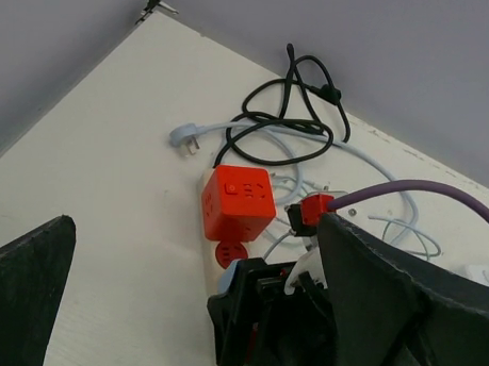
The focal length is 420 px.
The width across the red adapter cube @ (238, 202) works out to 3.1 inches.
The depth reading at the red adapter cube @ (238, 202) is 16.0 inches.
